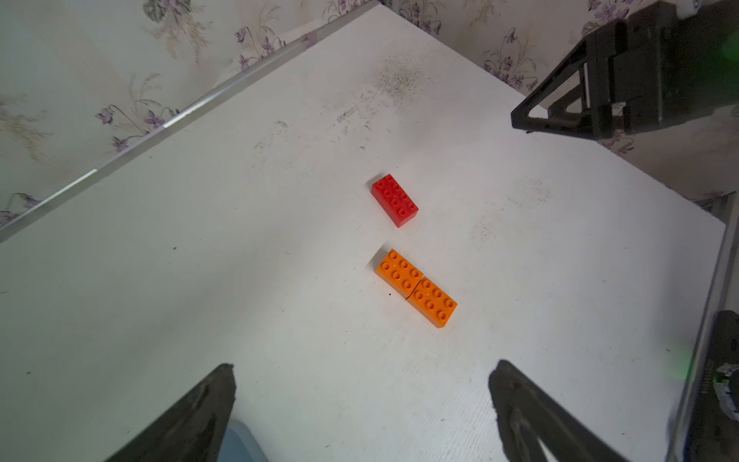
Q1. What's the range from the camera to point x=122, y=396 (centimetres)? Digits only.
A1. 25.8

Q2. Give the depth of point x=320, y=71 relative to the camera. Give it in centimetres. Digits only.
A2. 45.8

Q3. Range to point x=90, y=400 (centimetres)? Digits only.
A3. 25.5

Q4. Is point x=101, y=155 nearer the camera than point x=502, y=99, or is it the reverse?
A4. point x=101, y=155

